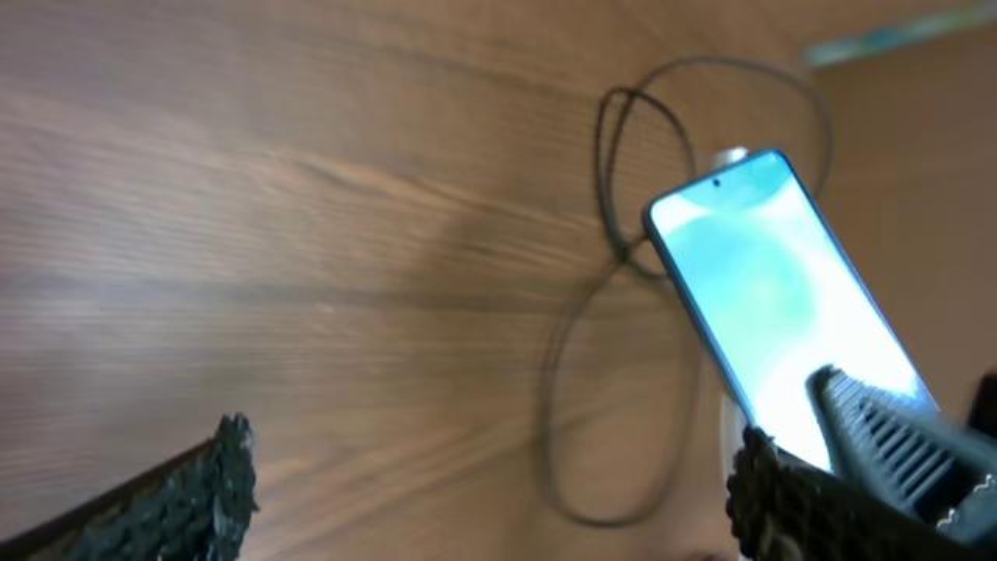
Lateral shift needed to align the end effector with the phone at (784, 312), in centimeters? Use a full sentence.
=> Compared with the fingertips, the phone at (784, 312) sits off to the side by 12.2 centimeters right.
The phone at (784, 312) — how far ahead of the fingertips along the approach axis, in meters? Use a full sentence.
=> To be level with the phone at (784, 312), the gripper must still advance 0.117 meters.
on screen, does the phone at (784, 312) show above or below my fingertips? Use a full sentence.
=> In the frame, the phone at (784, 312) is above the fingertips.
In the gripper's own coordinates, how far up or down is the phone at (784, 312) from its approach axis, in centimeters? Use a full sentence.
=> In the gripper's frame, the vertical correction needed to align with the phone at (784, 312) is 3.4 centimeters down.
